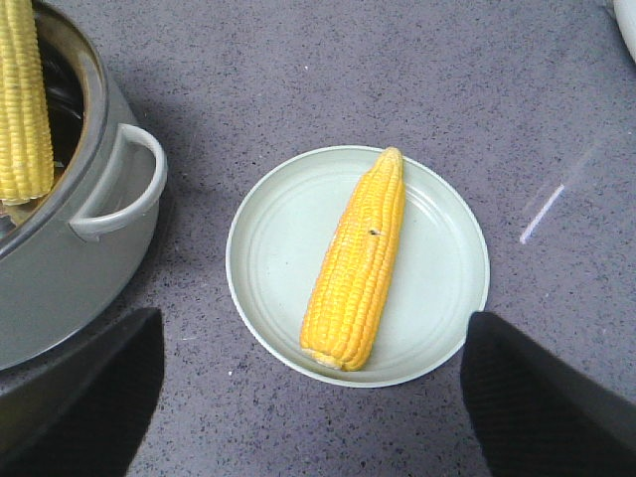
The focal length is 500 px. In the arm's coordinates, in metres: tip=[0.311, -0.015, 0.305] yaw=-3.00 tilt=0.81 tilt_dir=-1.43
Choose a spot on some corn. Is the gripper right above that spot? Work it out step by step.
Corn: pixel (341, 322)
Where the gripper would land: (308, 420)
Offset right in the image ≈ 0.020 m
Offset up in the image ≈ 0.056 m
Image right, in the arm's axes = (cos(yaw), sin(yaw)) = (cos(-3.00), sin(-3.00)) = (-0.990, -0.141)
Image up, in the arm's axes = (-sin(yaw), cos(yaw)) = (0.141, -0.990)
Move = offset right × image right + offset up × image up = 0.020 × (-0.990, -0.141) + 0.056 × (0.141, -0.990) = (-0.012, -0.058) m
New position = tip + move = (0.311, -0.015) + (-0.012, -0.058) = (0.299, -0.073) m
Distance to move = √((-0.012)² + (-0.058)²) = 0.059 m
Lined up (within 0.02 m)? 0.059 ≥ 0.02, so no
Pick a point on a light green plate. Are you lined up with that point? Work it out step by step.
Light green plate: pixel (283, 224)
Where the gripper would land: (308, 420)
Offset right in the image ≈ -0.023 m
Offset up in the image ≈ 0.146 m
Image right, in the arm's axes = (cos(yaw), sin(yaw)) = (cos(-3.00), sin(-3.00)) = (-0.990, -0.141)
Image up, in the arm's axes = (-sin(yaw), cos(yaw)) = (0.141, -0.990)
Move = offset right × image right + offset up × image up = -0.023 × (-0.990, -0.141) + 0.146 × (0.141, -0.990) = (0.043, -0.141) m
New position = tip + move = (0.311, -0.015) + (0.043, -0.141) = (0.354, -0.156) m
Distance to move = √(0.043² + (-0.141)²) = 0.147 m
Lined up (within 0.02 m)? 0.147 ≥ 0.02, so no
